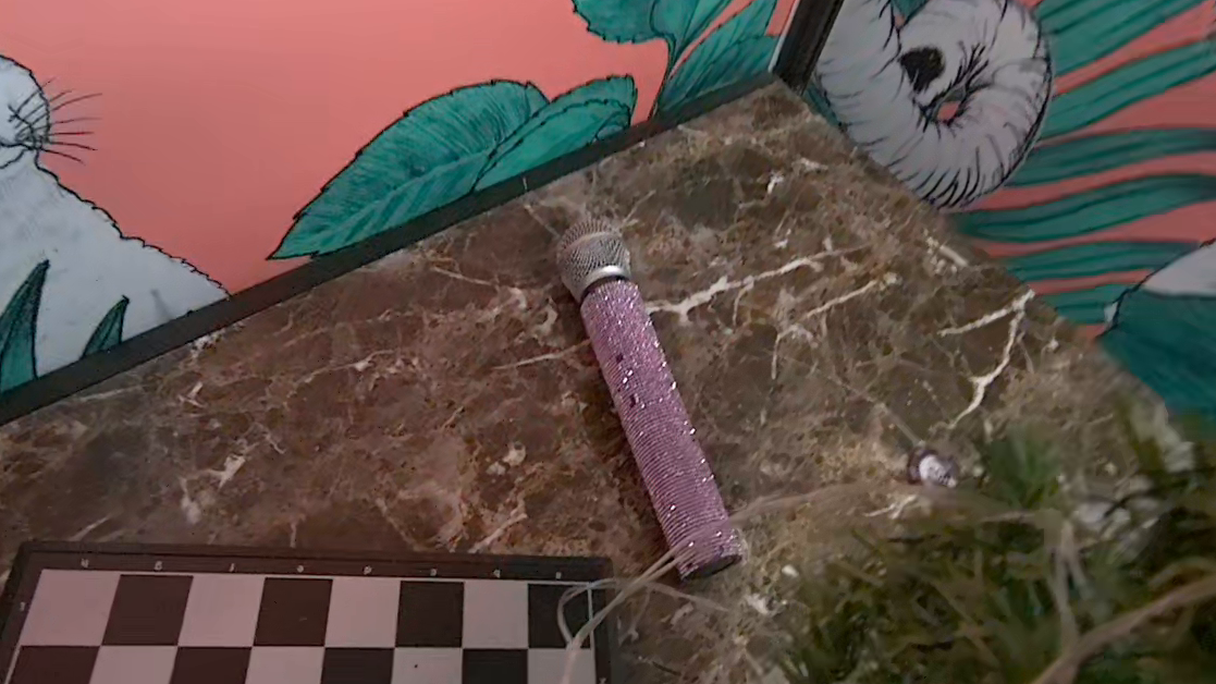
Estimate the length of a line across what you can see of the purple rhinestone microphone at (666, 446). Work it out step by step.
Real size ≈ 23.2 cm
Opposite edges: (578, 222), (716, 571)
Apparent size = √((716 - 578)² + (571 - 222)²) = 375 px
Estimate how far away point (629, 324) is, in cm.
46.1
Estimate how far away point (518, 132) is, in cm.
57.9
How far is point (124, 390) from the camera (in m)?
0.419
